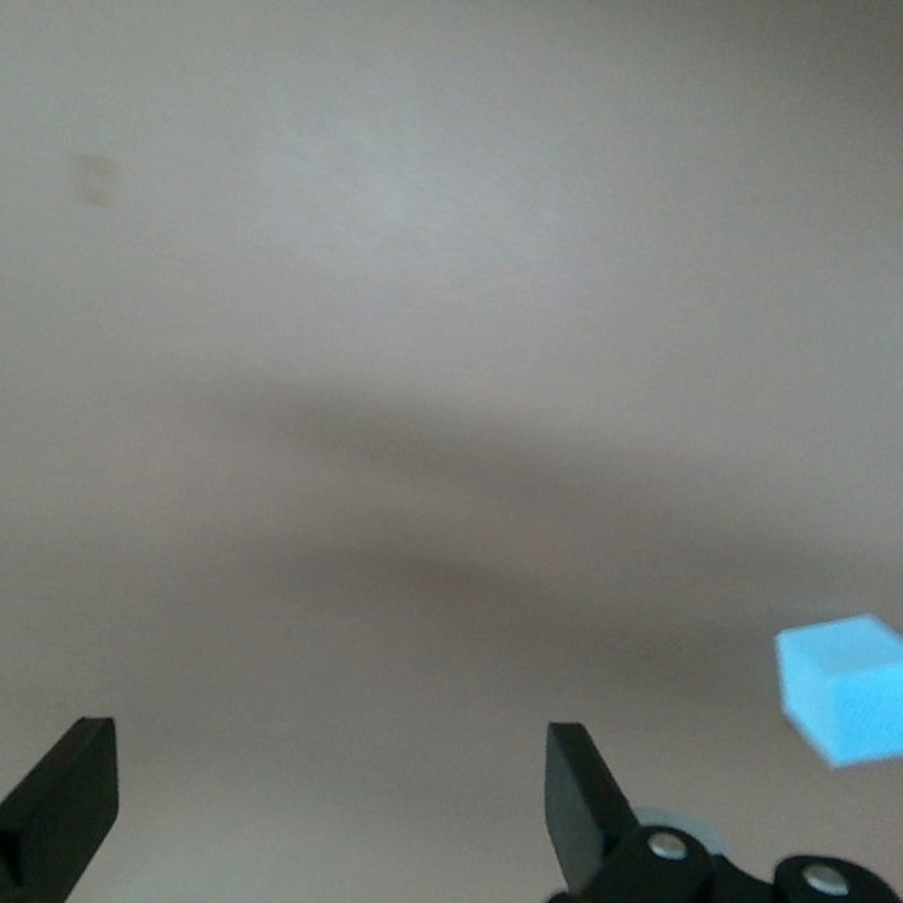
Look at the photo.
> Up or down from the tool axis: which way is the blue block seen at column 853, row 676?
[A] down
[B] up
[A] down
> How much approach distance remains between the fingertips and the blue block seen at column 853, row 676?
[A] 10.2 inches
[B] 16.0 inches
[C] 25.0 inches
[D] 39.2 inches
[A] 10.2 inches
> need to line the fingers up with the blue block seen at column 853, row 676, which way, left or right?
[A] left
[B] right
[B] right
